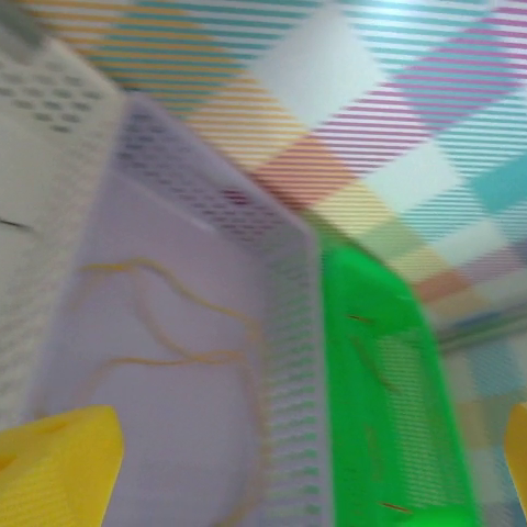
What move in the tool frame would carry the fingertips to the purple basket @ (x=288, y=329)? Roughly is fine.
Left 2 centimeters, down 19 centimeters, forward 32 centimeters

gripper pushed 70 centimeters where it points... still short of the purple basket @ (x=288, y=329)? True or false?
False

